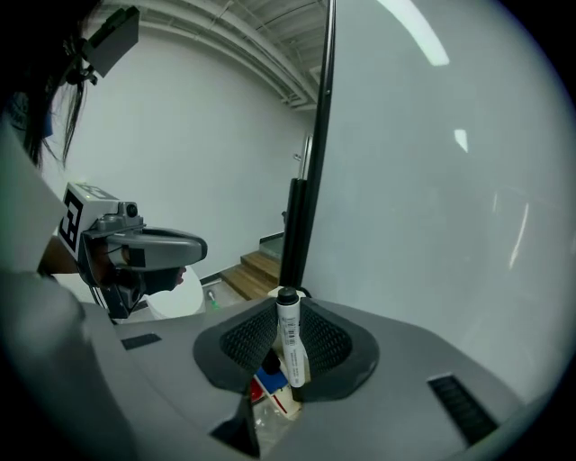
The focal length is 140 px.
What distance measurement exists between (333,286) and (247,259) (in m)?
1.80

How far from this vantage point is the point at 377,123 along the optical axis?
99 millimetres

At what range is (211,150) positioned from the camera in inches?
46.77

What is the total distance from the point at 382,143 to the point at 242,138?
178.7 centimetres

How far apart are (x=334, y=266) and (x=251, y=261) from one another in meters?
1.76

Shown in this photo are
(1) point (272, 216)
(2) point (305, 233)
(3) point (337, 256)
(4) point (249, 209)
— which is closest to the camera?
(3) point (337, 256)

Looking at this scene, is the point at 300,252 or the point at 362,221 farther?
the point at 300,252

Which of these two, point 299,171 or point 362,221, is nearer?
point 362,221

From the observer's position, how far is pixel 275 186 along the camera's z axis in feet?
6.95

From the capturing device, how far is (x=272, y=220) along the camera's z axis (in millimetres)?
2254

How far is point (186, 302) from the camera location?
2.270ft

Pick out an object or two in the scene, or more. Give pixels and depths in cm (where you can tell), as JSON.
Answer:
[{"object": "wooden steps", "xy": [256, 270], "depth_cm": 169.6}, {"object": "clear container", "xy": [270, 414]}, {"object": "tall white panel", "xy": [432, 180]}, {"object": "white marker", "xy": [290, 347]}]

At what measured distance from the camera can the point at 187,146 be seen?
98.4 centimetres

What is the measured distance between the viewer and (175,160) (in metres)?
0.94

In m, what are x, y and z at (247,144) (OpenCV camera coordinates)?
(-0.512, -1.068, 1.492)

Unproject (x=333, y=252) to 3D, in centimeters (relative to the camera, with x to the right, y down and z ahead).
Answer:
(5.3, 2.6, 15.4)

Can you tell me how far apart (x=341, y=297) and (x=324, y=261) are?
4.9 cm

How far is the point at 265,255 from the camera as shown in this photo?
1.99 m
